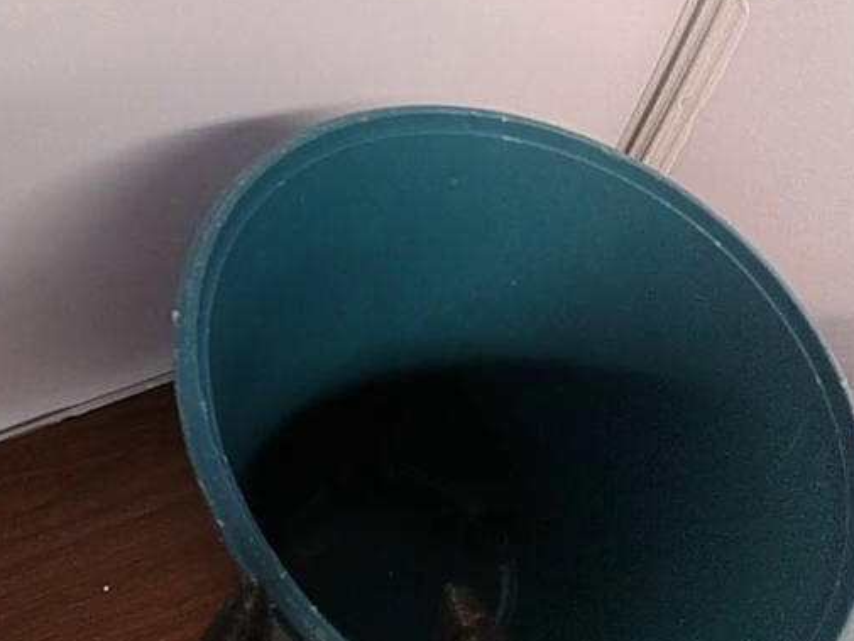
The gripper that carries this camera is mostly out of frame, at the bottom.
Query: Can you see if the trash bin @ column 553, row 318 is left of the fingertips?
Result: no
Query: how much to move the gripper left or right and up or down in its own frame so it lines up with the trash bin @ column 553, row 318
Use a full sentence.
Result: The alignment correction needed for the trash bin @ column 553, row 318 in the tool frame is 10.3 cm to the right and 2.9 cm down.
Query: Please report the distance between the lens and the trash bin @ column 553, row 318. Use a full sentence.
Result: The trash bin @ column 553, row 318 sits 28.0 cm from the camera.
